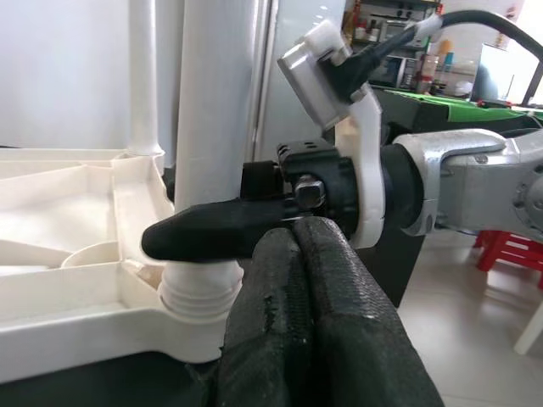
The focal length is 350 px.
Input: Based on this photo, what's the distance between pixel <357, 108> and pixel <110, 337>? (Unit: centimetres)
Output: 15 centimetres.
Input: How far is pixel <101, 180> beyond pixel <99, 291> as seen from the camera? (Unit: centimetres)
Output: 12 centimetres.
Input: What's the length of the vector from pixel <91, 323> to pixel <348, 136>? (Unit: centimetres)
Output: 14 centimetres.
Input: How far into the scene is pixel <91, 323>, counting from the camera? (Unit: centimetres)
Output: 14 centimetres.
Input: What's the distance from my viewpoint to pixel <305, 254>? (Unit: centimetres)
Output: 8 centimetres.
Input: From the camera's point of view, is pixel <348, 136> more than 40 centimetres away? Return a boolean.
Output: False
